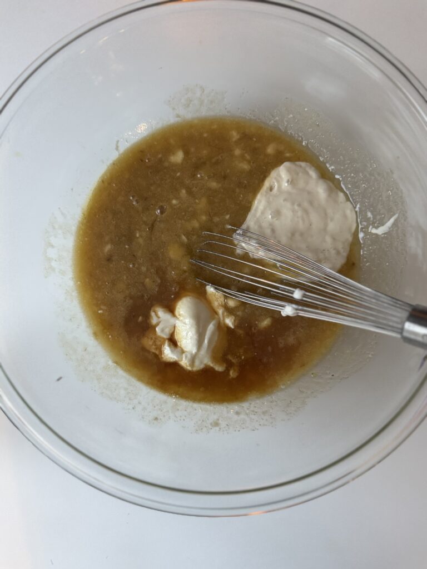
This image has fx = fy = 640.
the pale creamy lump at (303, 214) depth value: 334mm
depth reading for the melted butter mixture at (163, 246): 342mm
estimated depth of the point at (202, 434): 337mm
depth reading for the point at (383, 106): 325mm
